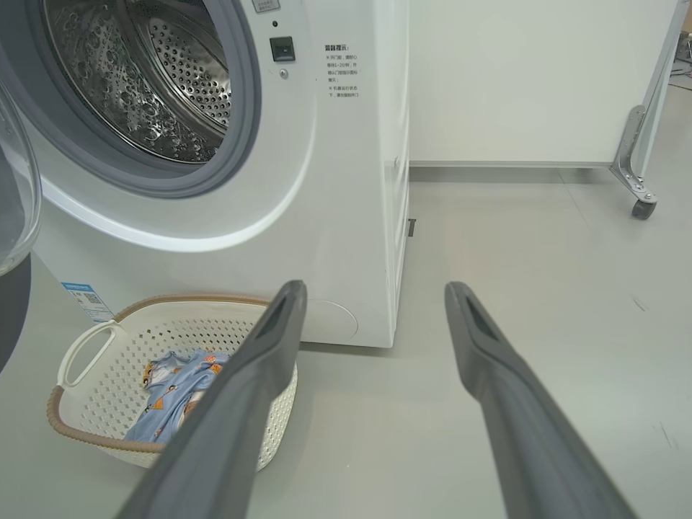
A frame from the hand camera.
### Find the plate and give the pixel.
Not in frame.

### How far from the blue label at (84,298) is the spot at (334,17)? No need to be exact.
About 0.61 m.

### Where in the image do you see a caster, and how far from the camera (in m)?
(643,209), 0.80 m

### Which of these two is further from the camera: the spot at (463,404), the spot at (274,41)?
The spot at (463,404).

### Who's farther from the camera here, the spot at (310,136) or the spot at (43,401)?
The spot at (43,401).

